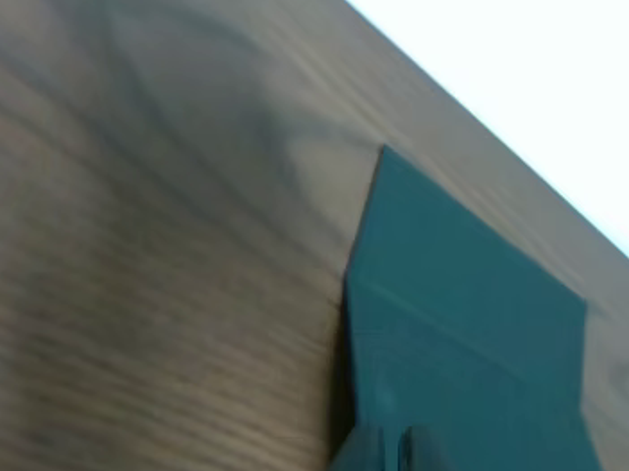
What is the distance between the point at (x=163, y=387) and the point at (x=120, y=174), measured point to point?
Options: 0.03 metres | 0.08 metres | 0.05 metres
0.08 metres
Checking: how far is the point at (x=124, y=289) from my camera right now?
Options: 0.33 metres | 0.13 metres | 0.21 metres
0.21 metres
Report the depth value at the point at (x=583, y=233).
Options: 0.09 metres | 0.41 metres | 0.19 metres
0.41 metres
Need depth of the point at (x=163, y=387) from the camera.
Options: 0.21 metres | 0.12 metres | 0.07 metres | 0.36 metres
0.21 metres
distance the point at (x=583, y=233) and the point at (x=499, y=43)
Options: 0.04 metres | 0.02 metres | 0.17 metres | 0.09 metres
0.17 metres
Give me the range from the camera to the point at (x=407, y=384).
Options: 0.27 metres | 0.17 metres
0.27 metres
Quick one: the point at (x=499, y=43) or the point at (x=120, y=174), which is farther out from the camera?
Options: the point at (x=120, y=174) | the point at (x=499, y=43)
the point at (x=499, y=43)
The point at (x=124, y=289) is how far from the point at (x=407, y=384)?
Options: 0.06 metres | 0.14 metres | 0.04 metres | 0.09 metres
0.14 metres
